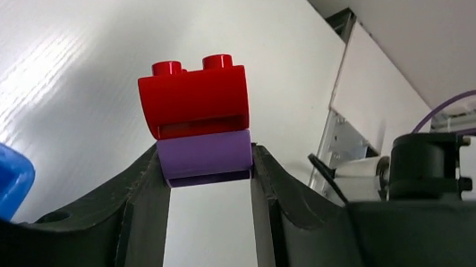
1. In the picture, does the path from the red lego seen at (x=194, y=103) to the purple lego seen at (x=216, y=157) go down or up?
down
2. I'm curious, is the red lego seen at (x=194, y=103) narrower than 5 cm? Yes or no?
yes
